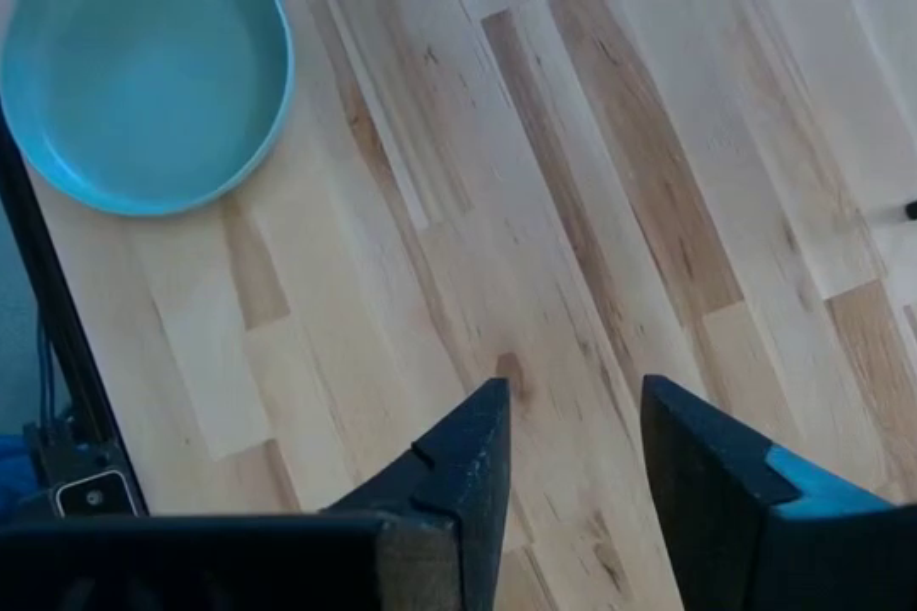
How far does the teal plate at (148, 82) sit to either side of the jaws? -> 26.1 cm to the left
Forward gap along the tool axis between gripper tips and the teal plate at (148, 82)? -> 29.3 cm
